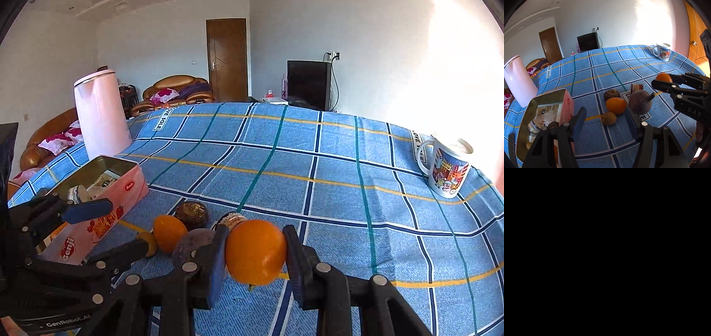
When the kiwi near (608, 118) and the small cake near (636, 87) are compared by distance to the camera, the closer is the kiwi.
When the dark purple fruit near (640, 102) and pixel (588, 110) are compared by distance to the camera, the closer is the dark purple fruit near (640, 102).
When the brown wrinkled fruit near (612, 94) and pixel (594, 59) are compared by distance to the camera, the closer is the brown wrinkled fruit near (612, 94).
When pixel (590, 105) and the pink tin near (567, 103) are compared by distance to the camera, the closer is the pink tin near (567, 103).
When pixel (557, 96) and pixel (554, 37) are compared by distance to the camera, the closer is pixel (557, 96).
